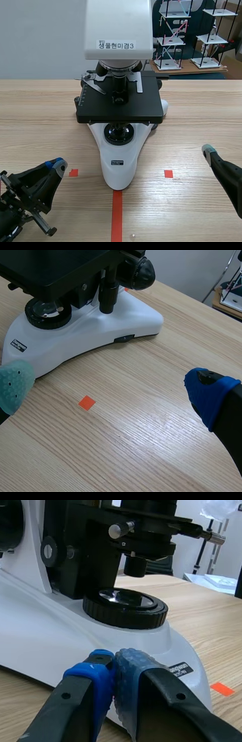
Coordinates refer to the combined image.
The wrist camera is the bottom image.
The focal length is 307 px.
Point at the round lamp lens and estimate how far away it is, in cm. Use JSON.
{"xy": [126, 608], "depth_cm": 21.2}
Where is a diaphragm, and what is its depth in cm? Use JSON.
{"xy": [142, 543], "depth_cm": 19.8}
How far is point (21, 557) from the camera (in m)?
0.27
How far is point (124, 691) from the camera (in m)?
0.12
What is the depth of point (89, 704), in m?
0.10
